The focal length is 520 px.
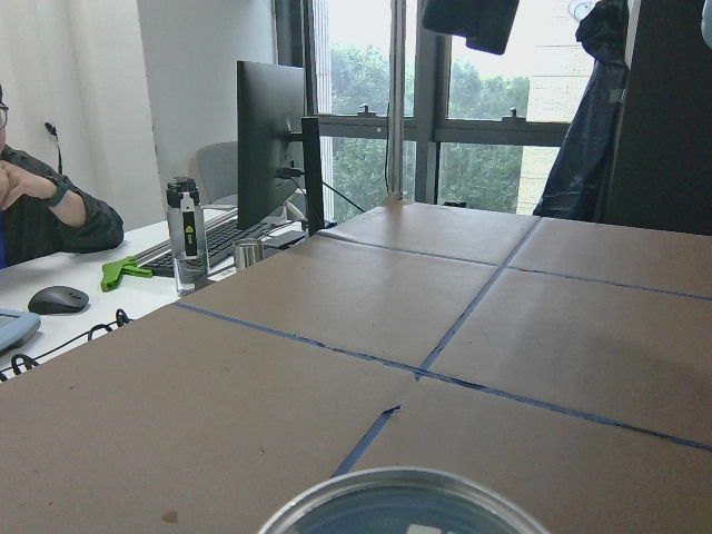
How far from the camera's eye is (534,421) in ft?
1.66

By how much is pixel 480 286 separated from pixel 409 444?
416 millimetres

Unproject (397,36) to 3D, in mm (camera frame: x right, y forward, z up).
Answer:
(101, 1267, 573)

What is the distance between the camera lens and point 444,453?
46.4cm

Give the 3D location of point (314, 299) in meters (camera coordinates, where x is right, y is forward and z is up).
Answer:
(-0.064, 0.786, -0.045)

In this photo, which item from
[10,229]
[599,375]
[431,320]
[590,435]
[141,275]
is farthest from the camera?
[10,229]

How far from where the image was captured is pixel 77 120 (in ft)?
7.70

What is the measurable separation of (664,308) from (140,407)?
28.07 inches

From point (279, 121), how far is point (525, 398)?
33.28 inches

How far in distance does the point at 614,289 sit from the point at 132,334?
72.1cm

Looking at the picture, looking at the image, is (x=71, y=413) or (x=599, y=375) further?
(x=599, y=375)

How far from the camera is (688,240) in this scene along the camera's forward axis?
1.07 meters

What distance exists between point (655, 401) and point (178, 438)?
481 millimetres

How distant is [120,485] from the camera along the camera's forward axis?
0.43 metres

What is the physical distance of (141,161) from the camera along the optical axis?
7.557 ft

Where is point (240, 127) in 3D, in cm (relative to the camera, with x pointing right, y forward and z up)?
(-21.6, 96.7, 26.7)

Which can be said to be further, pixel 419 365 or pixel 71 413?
pixel 419 365

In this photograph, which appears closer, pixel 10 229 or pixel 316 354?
pixel 316 354

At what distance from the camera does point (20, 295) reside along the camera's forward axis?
1062 mm

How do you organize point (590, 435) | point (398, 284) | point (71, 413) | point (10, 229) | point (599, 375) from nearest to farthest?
1. point (590, 435)
2. point (71, 413)
3. point (599, 375)
4. point (398, 284)
5. point (10, 229)

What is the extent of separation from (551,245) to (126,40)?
76.69 inches

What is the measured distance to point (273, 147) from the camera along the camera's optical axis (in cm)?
113.1

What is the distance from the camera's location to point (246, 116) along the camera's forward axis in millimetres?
970
